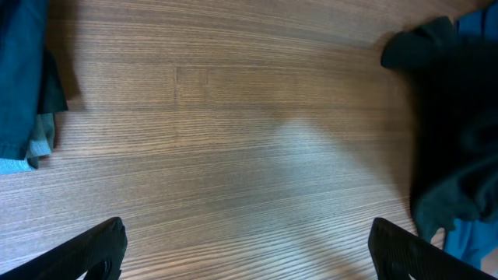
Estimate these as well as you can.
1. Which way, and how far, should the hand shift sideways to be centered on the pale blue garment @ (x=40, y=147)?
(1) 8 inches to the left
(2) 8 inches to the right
1
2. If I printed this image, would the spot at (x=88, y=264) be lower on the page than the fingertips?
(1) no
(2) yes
2
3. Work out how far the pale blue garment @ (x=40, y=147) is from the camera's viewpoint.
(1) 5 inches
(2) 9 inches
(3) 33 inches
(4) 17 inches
2
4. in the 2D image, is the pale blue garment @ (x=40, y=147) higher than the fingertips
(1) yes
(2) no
1
